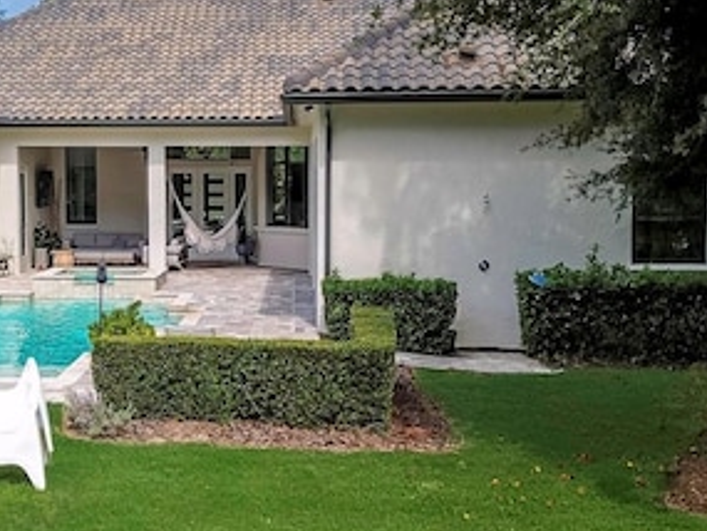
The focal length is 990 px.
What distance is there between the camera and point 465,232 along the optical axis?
14012mm

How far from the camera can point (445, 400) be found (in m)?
10.5

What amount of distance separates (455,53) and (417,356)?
4.34 m

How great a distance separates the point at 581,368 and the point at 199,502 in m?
6.76

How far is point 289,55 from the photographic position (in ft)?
78.5

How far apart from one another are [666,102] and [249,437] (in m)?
4.41

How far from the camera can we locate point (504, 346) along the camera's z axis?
14120 mm

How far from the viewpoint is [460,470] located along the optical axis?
26.6ft

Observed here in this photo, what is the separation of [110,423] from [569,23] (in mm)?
5064

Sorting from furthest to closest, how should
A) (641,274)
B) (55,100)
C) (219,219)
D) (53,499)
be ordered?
(219,219) > (55,100) > (641,274) > (53,499)

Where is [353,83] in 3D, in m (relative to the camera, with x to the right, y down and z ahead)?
(-0.02, -2.46, 13.43)

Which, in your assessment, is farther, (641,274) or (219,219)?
(219,219)

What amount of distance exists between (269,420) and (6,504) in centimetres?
288

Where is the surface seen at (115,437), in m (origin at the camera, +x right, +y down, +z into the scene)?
(-2.11, 1.53, 8.65)

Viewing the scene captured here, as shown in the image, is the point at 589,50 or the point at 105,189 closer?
the point at 589,50

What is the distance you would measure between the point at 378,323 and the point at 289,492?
10.8 ft

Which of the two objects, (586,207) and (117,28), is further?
(117,28)

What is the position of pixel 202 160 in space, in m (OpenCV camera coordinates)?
(-3.92, -2.72, 25.31)

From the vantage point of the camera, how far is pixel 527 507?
7.22 metres

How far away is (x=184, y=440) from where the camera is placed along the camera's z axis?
8.67 m

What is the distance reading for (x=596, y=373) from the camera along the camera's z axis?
12.2 m

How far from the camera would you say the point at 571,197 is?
13.8 m

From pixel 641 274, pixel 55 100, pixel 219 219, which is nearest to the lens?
pixel 641 274
